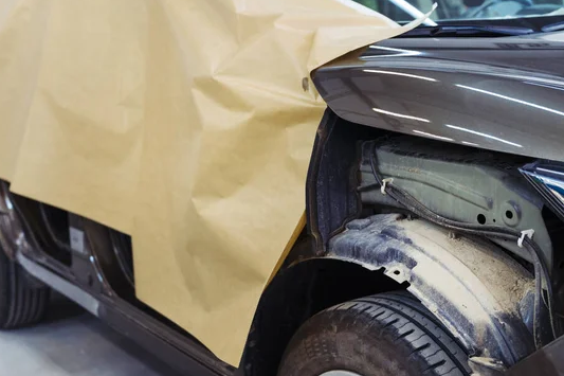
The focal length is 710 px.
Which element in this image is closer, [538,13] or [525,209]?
[525,209]

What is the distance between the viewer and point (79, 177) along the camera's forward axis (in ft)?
7.80

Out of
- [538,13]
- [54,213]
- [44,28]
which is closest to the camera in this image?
[538,13]

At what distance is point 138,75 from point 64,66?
0.48 metres

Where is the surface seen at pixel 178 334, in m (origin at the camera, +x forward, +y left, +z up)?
(2.14, 0.31, -0.44)

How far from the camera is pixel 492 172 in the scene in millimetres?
1345

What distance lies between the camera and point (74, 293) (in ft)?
8.84

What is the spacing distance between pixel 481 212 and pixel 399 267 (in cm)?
19

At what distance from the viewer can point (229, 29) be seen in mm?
1821

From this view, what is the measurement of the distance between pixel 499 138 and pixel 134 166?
1.21m

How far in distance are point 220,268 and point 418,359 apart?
610mm

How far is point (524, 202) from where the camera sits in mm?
1286

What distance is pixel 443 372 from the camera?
1.33 metres

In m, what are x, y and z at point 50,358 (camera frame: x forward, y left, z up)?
(3.19, 1.04, -0.76)

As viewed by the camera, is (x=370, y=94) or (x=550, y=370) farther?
(x=370, y=94)

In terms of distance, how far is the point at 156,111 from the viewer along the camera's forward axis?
202 cm

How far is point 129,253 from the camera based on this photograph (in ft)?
8.44

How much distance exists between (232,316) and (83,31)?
1.18m

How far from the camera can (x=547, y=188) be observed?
1141 millimetres

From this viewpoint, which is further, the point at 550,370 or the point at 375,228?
the point at 375,228

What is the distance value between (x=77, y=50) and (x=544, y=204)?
67.0 inches

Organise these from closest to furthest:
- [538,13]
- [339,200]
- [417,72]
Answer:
1. [417,72]
2. [339,200]
3. [538,13]

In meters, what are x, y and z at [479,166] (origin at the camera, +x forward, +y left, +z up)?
(1.37, -0.38, 0.04)
